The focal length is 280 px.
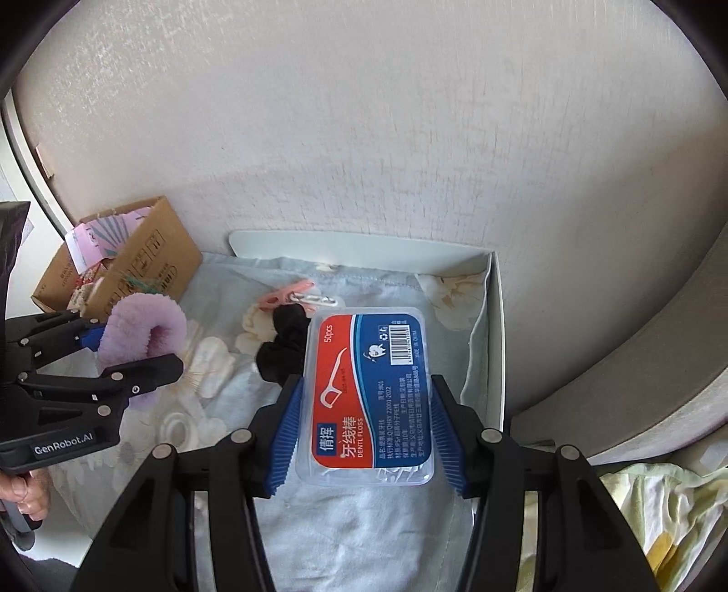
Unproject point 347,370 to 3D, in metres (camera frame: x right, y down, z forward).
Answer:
(-0.006, 0.025, 0.112)

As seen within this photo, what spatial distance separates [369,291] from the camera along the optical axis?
0.26 m

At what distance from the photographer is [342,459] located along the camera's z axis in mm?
94

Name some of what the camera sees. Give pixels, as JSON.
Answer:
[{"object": "white tray", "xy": [496, 319]}, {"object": "white plastic ring", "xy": [175, 426]}]

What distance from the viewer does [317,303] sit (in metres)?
0.26

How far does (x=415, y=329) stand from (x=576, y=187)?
0.618 ft

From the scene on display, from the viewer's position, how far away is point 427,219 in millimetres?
234

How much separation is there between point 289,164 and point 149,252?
0.17 m

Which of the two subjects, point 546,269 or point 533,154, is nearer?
point 533,154

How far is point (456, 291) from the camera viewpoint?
0.25 metres

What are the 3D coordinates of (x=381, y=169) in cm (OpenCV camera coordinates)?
(1.5, -11.3, 20.4)

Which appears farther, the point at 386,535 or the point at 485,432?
the point at 386,535

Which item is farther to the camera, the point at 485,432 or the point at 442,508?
the point at 442,508

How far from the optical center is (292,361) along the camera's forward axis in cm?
19.7

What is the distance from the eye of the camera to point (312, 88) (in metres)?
0.15

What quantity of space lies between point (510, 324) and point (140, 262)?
1.403 ft

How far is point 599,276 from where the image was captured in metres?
0.21

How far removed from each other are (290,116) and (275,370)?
19.7cm
